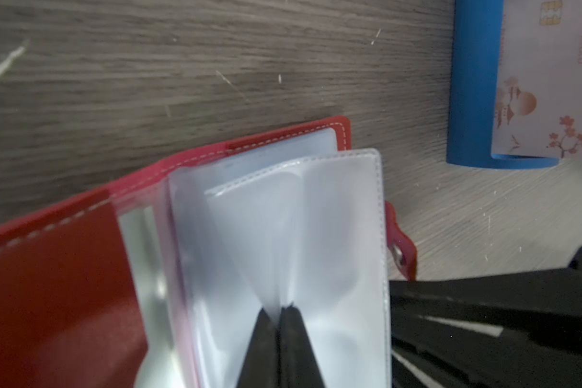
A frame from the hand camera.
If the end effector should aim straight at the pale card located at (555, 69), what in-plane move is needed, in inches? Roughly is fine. 6 inches right / 2 inches up
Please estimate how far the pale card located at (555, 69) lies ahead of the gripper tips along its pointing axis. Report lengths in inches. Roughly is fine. 4 inches
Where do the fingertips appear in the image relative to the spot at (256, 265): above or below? below
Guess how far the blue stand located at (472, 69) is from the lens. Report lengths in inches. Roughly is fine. 7 inches
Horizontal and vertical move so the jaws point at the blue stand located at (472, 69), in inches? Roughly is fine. 5 inches right / 2 inches up
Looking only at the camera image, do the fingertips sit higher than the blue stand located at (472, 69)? no
